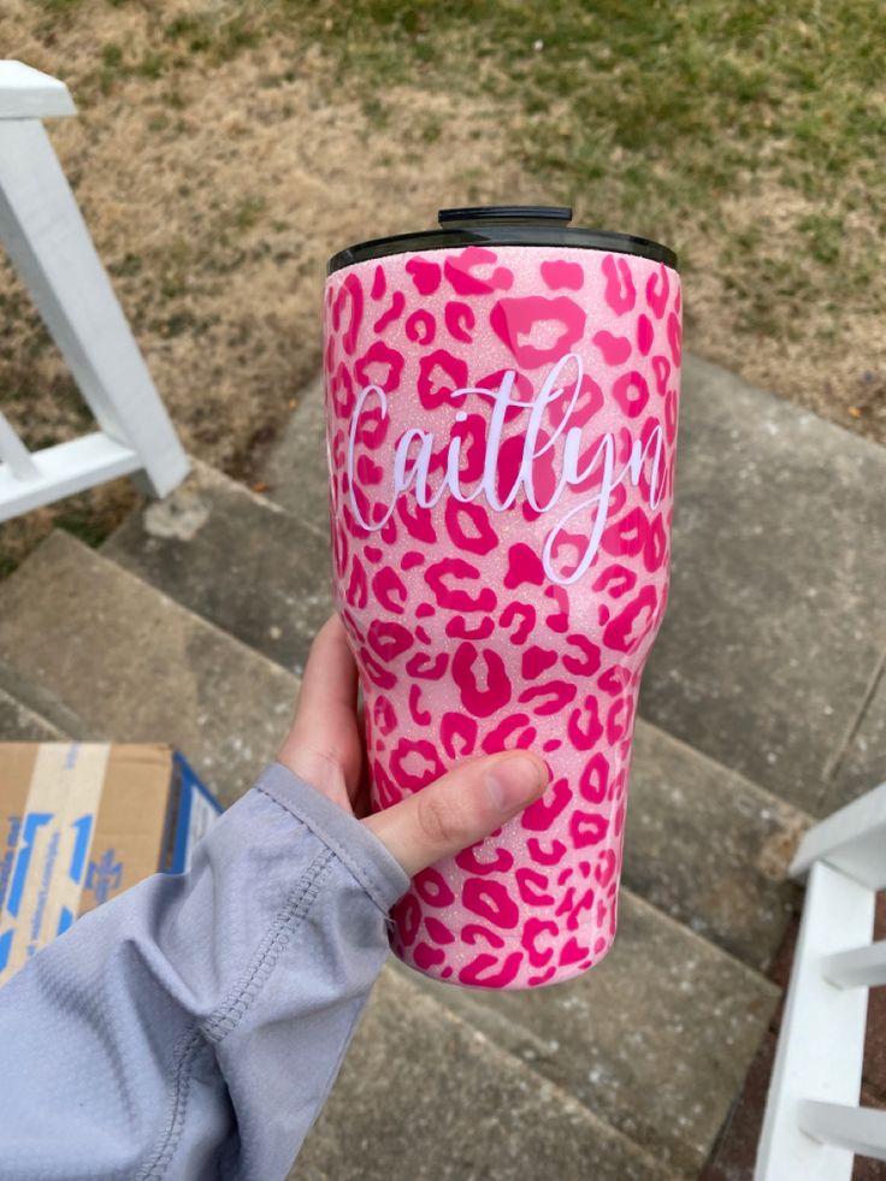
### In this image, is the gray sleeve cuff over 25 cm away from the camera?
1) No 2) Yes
2

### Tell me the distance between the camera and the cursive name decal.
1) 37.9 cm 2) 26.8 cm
1

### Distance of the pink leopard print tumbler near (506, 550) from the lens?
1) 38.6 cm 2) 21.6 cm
1

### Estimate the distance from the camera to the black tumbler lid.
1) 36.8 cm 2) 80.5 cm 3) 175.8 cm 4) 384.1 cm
1

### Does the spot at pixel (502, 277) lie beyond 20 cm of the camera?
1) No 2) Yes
2

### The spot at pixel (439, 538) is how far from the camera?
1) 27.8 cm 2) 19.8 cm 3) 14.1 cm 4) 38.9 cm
4

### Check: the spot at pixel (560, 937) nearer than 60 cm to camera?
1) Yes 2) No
1

